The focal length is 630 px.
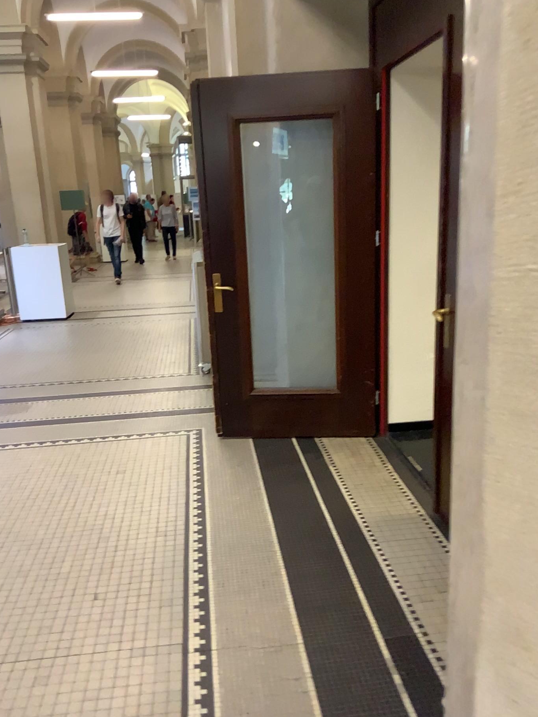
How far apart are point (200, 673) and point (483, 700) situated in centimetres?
137

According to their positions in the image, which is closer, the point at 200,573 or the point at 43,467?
the point at 200,573

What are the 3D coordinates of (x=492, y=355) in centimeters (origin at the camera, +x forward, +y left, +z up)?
(80, -29, 0)

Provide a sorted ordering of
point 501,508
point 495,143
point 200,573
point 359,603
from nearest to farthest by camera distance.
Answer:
1. point 501,508
2. point 495,143
3. point 359,603
4. point 200,573

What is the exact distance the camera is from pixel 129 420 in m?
4.48

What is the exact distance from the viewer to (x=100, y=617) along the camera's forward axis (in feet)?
7.75

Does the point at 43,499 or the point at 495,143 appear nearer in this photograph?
the point at 495,143

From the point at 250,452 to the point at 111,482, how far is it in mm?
840

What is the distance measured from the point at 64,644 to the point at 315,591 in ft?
3.11

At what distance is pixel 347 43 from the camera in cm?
360

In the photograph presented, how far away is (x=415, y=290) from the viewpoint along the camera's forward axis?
12.5 feet

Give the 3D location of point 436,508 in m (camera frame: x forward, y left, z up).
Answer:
(2.76, -0.74, -0.67)

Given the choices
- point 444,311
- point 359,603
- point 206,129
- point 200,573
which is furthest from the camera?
point 206,129

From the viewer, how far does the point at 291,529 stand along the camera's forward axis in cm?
293

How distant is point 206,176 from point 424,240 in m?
1.34

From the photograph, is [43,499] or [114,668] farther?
[43,499]

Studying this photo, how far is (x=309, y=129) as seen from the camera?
376 cm

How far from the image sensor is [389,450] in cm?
387

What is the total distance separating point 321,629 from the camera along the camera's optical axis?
2.25 meters

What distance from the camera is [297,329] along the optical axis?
162 inches

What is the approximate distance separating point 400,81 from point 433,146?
0.40 meters

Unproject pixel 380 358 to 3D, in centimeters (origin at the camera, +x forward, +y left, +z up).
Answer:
(390, -69, 0)

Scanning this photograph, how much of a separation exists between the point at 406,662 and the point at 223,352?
2.21 m
